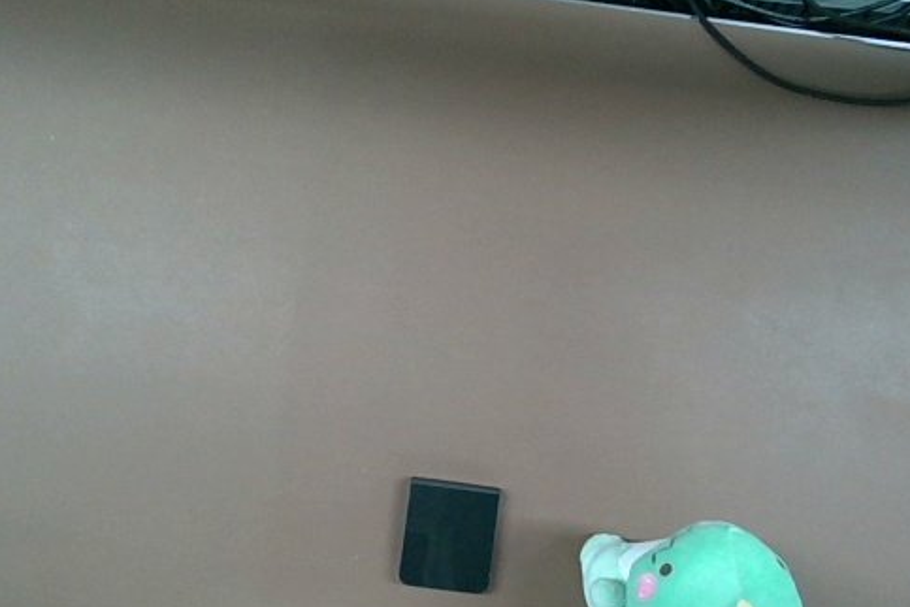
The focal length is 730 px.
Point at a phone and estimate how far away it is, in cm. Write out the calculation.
Pixel: (451, 534)
Opposite edges: (443, 589), (456, 483)
Apparent size = sqrt((456 - 443)^2 + (589 - 483)^2) = 107 px
Physical size ≈ 8.5 cm
Distance from the camera = focal length * physical size / apparent size = 730 * 8.5 / 107 = 58.0 cm
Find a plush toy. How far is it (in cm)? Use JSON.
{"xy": [705, 594], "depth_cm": 41.4}
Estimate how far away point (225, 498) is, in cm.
58.5
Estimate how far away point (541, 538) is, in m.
0.585
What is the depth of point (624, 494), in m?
0.585
